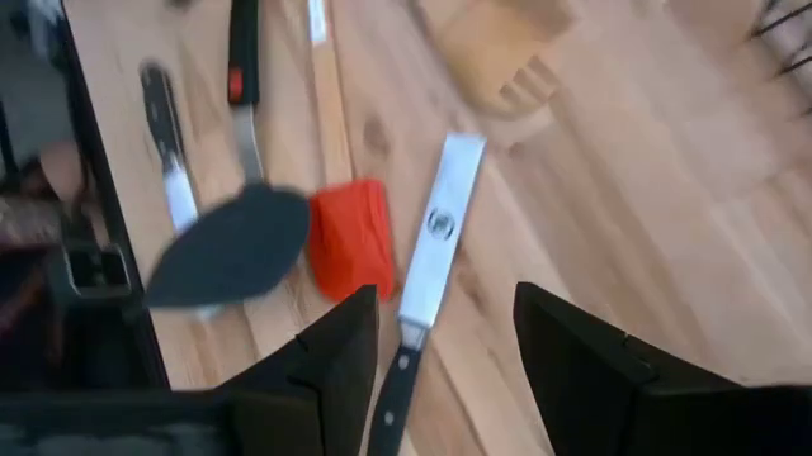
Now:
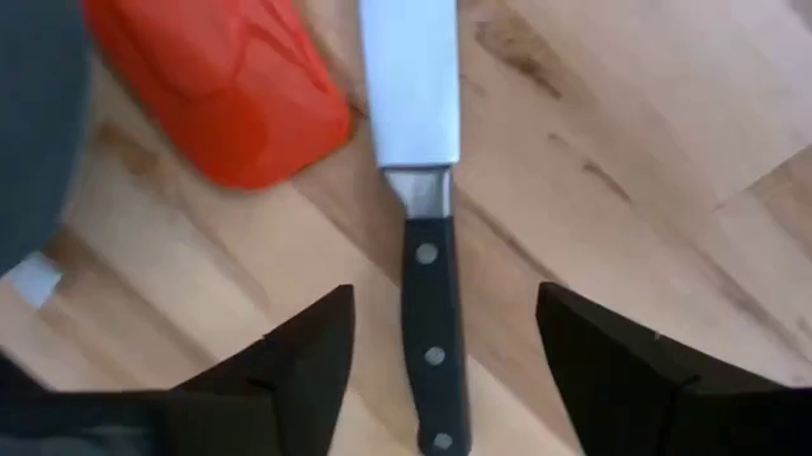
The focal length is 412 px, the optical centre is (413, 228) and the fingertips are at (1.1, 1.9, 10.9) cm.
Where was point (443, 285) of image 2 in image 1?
[406, 380]
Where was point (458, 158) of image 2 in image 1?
[433, 324]
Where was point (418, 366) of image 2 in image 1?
[378, 422]
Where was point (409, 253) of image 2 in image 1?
[395, 360]
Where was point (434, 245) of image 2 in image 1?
[408, 361]
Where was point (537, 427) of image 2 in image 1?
out of view
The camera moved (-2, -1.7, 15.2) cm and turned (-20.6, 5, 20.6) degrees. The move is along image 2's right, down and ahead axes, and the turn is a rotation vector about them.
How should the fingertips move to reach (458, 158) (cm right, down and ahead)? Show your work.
Same point in image 1: (433, 324)
Lens distortion: small
With the camera's turn undone = (433, 324) rotated by (20.6, -5, -20.6) degrees = (403, 170)
Disparity in x = 403 - 458 = -55 px
Pixels from centre = 403 - 413 = -10 px
Depth = (focal length * move right - pixels from centre * move ahead) / disparity = (412 * (-2) - (-10) * 15.2) / (-55) = (-824 - (-152)) / (-55) = -672 / (-55) = 12.2 cm
Right of the camera = (x - centre x) * depth / focal length = (458 - 413) * 12.2 / 412 = 1.3 cm
Down from the camera = (y - centre y) * depth / focal length = (158 - 228) * 12.2 / 412 = -2.1 cm
From the fingertips = (right, down, depth) - fingertips = (1.3, -2.1, 12.2) - (1.1, 1.9, 10.9) = (0.2, -4.0, 1.3) cm
If I closed now, would that point be between the fingertips? no
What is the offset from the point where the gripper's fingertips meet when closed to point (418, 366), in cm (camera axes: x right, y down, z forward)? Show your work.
Same point in image 1: (378, 422)
Lens distortion: small
With the camera's turn undone = (378, 422) rotated by (20.6, -5, -20.6) degrees = (386, 270)
Disparity in y = 270 - 366 = -96 px
Pixels from centre = 270 - 228 = 42 px
Depth = (focal length * move down - pixels from centre * move ahead) / disparity = (412 * (-1.7) - 42 * 15.2) / (-96) = (-700.4 - 638.4) / (-96) = -1338.8 / (-96) = 13.9 cm
Right of the camera = (x - centre x) * depth / focal length = (418 - 413) * 13.9 / 412 = 0.2 cm
Down from the camera = (y - centre y) * depth / focal length = (366 - 228) * 13.9 / 412 = 4.7 cm
From the fingertips = (right, down, depth) - fingertips = (0.2, 4.7, 13.9) - (1.1, 1.9, 10.9) = (-0.9, 2.8, 3.0) cm
If I closed now, would that point be between the fingertips? no
